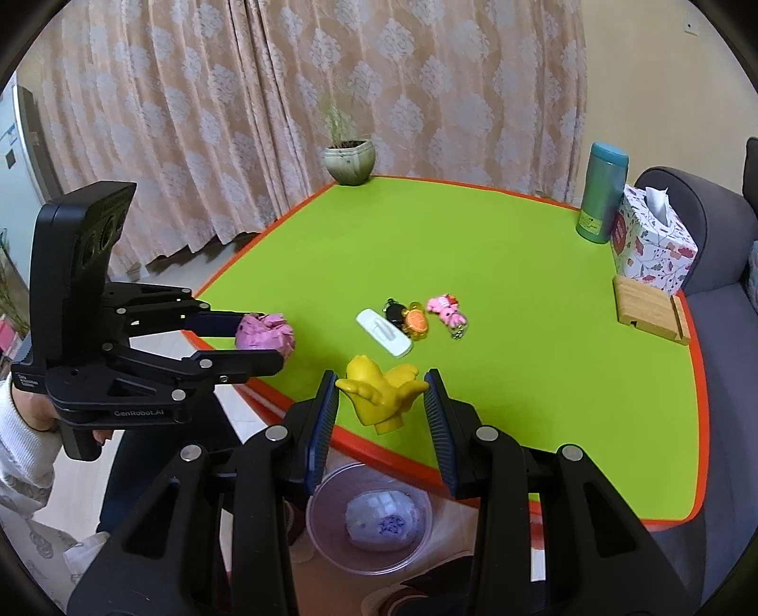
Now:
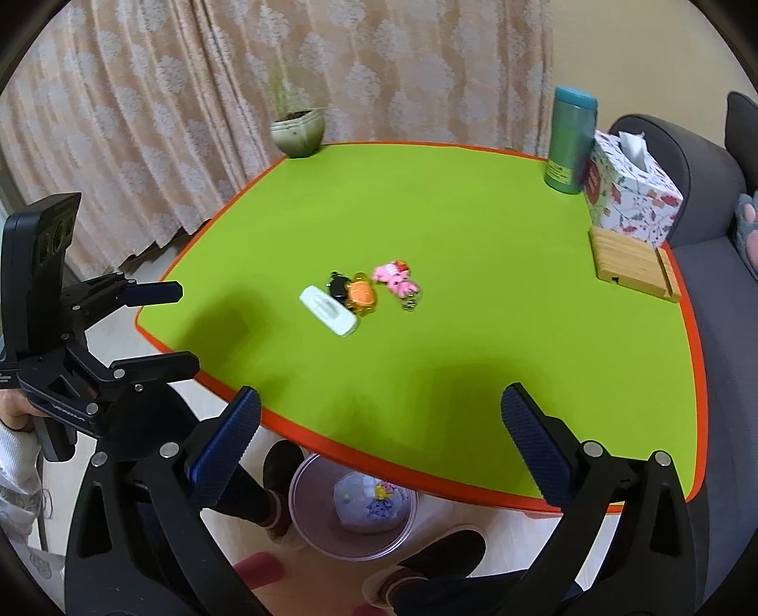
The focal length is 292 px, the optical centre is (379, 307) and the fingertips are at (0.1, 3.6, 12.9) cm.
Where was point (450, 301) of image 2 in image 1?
[492, 334]
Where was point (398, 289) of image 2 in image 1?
[449, 320]
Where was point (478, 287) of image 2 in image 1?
[516, 324]
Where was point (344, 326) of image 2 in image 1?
[399, 348]
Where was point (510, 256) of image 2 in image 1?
[544, 298]
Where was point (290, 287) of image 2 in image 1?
[344, 309]
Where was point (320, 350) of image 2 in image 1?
[377, 368]
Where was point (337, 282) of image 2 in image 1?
[393, 308]
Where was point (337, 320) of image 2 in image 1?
[393, 342]
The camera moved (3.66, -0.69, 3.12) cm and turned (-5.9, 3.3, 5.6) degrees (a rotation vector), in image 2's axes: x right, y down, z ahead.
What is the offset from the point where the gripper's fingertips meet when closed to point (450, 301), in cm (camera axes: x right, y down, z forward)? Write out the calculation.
Same point in image 1: (492, 334)
Lens distortion: too large to triangulate
Depth by eye ≈ 26.1 cm
Right of the camera ≈ 6.5 cm
Down from the camera ≈ -0.6 cm
Offset = (right, down, depth) - fingertips = (6.5, -0.6, 26.1) - (0.1, 3.6, 12.9) = (6.4, -4.2, 13.2) cm
If I closed now, would that point be between the fingertips? no
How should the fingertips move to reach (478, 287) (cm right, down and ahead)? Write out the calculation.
Same point in image 1: (516, 324)
Lens distortion: too large to triangulate
Depth by eye ≈ 26.6 cm
Right of the camera ≈ 9.4 cm
Down from the camera ≈ -1.9 cm
Offset = (right, down, depth) - fingertips = (9.4, -1.9, 26.6) - (0.1, 3.6, 12.9) = (9.3, -5.5, 13.7) cm
If I closed now, would that point be between the fingertips? no
